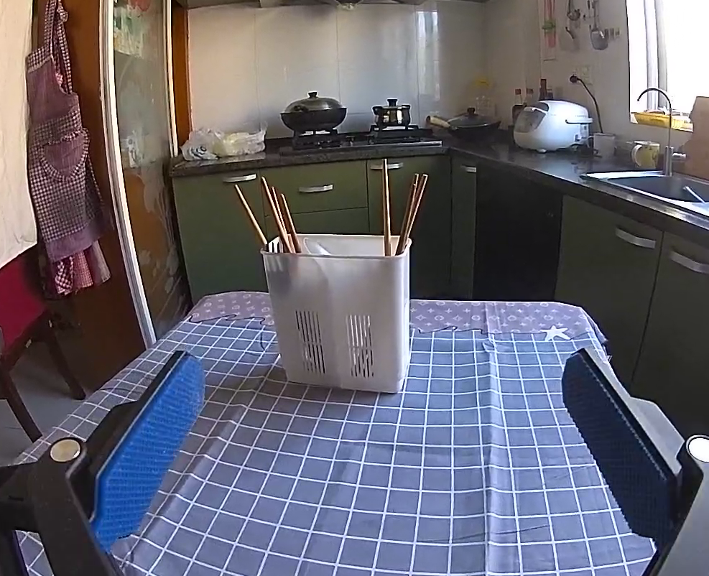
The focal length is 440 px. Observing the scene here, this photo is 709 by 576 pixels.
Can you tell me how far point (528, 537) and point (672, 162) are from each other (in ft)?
4.535

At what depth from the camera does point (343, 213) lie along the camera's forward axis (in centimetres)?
200.5

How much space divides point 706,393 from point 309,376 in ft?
2.604

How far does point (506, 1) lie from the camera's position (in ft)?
6.462

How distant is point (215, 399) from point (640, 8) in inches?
76.17

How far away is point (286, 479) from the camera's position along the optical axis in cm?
36.4

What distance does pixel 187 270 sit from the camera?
1997mm

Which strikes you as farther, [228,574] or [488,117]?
[488,117]

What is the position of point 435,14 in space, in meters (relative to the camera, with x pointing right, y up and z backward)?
(0.461, 1.579, -2.182)

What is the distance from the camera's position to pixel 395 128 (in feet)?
7.028

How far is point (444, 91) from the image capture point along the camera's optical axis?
7.722 feet

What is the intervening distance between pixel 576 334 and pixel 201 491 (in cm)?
48.4

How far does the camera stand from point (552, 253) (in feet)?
4.128

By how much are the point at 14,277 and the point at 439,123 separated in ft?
6.263

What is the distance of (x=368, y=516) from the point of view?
32.2 cm

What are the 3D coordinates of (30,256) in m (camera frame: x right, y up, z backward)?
(-1.162, 0.075, -1.272)

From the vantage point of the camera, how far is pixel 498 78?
2207mm

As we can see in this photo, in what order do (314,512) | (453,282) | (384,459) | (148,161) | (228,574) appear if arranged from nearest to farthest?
1. (228,574)
2. (314,512)
3. (384,459)
4. (148,161)
5. (453,282)

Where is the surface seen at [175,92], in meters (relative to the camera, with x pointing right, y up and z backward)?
(-0.917, 0.955, -1.940)

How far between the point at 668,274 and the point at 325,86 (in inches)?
79.62

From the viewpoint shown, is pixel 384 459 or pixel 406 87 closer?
pixel 384 459

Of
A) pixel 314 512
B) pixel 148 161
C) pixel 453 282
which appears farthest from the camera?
pixel 453 282

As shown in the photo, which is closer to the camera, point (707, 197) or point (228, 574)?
point (228, 574)
